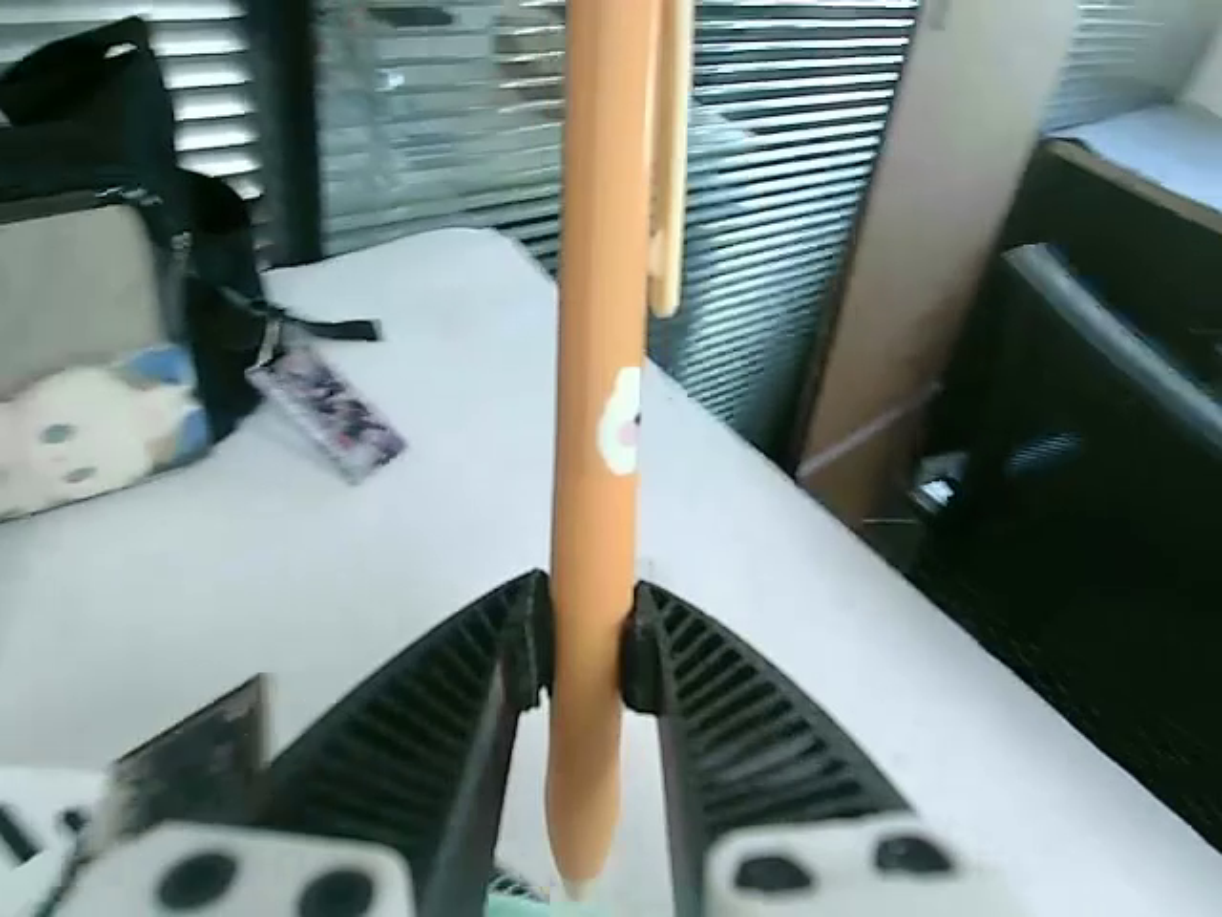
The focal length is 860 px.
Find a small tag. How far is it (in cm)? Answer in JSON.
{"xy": [327, 409], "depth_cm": 55.7}
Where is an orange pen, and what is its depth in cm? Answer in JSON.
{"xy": [602, 383], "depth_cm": 12.1}
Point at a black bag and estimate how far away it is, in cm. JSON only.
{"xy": [134, 211], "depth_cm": 41.6}
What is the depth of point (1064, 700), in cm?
68.1
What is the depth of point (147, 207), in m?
0.420
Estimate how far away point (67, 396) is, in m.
0.446
